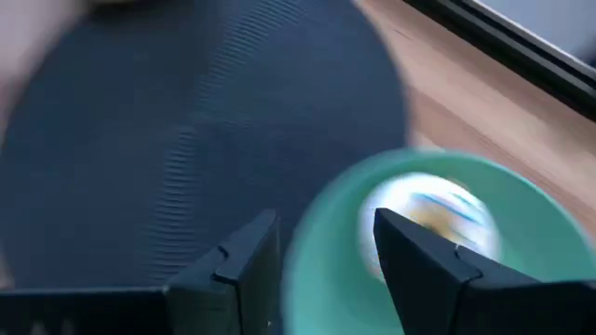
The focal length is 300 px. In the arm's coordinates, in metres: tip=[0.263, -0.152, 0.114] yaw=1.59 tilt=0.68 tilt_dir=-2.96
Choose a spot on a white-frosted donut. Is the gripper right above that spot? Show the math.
White-frosted donut: at (430, 216)
Spot straight below the gripper: (339, 243)
Offset right in the picture: about 0.061 m
Offset up in the picture: about 0.016 m
Picture right, in the arm's axes = (cos(yaw), sin(yaw)) = (cos(1.59), sin(1.59)) = (-0.019, 1.000)
Picture up, in the arm's axes = (-sin(yaw), cos(yaw)) = (-1.000, -0.019)
Move = offset right * picture right + offset up * picture up = 0.061 * (-0.019, 1.000) + 0.016 * (-1.000, -0.019) = (-0.017, 0.061) m
Target = tip + move = (0.263, -0.152) + (-0.017, 0.061) = (0.246, -0.091) m
Distance to move = sqrt((-0.017)^2 + 0.061^2) = 0.063 m
Lined up (within 0.02 m)? 0.063 >= 0.02, so no
